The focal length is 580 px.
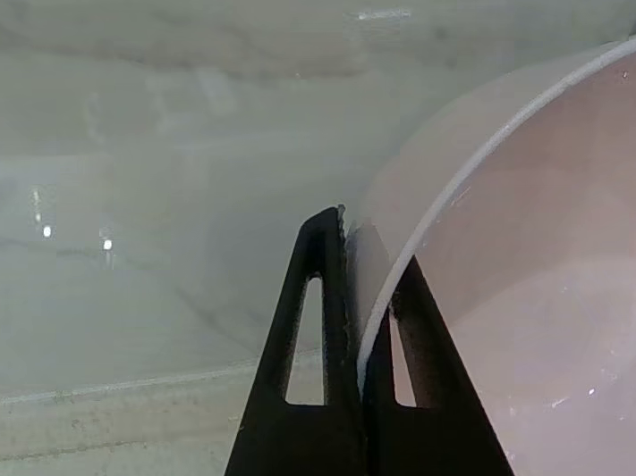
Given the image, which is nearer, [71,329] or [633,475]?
[633,475]

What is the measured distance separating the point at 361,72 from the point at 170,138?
0.12m

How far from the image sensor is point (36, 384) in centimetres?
38.0

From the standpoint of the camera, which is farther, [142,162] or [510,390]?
[142,162]

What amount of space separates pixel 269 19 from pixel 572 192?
22.1cm

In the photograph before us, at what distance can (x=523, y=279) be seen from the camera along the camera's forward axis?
16.8 centimetres

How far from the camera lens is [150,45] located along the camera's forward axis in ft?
1.04

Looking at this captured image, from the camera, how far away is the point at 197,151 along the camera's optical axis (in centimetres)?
36.4

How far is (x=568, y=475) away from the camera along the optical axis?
169 millimetres

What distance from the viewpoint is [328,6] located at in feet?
1.07

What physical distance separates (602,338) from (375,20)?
22.6 centimetres

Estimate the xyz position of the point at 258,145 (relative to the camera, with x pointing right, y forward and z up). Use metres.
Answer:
(-0.038, 0.368, 0.059)

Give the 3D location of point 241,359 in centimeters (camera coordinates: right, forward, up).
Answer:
(-5.3, 40.2, -8.5)

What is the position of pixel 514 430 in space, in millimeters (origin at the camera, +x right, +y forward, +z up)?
(59, 176, -58)

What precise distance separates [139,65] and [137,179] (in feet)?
0.23

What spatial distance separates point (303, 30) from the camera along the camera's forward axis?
33.3 centimetres

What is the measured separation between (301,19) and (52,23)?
5.24 inches

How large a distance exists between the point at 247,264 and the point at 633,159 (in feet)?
0.88

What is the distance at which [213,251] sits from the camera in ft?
1.24

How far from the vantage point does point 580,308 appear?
173 mm

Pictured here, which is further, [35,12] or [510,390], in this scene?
[35,12]
